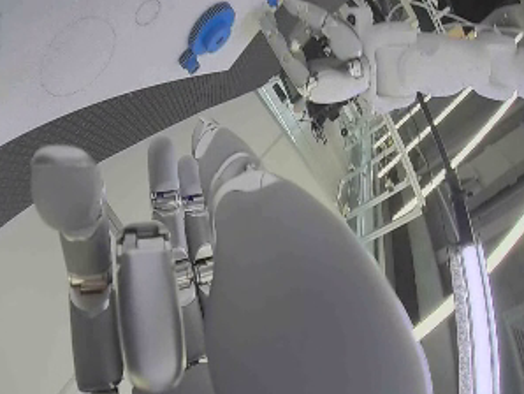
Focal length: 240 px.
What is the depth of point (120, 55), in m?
0.171
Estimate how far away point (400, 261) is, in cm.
271.5
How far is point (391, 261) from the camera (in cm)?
282.4
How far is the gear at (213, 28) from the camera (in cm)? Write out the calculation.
True size ≈ 5.3 cm
Endpoints: (192, 50), (231, 11)
Size in pixels = √((231 − 192)² + (50 − 11)²) = 55 px
Distance from the camera = focal length × true size ÷ size in pixels = 240 × 5.3 ÷ 55 = 23.1 cm
